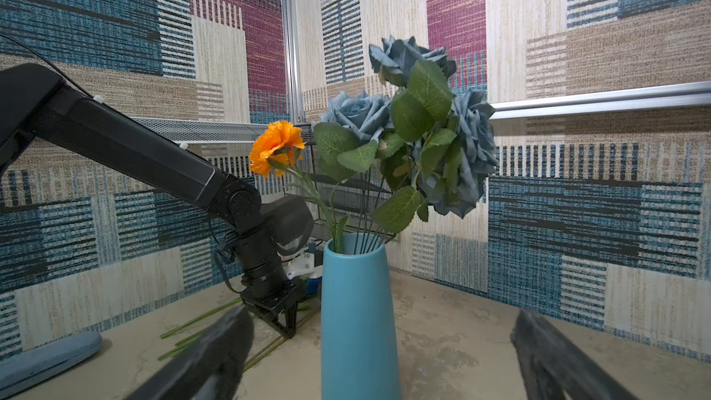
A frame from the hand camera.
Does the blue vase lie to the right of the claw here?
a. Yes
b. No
b.
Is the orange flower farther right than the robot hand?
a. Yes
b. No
b.
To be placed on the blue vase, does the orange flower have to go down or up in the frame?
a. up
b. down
b.
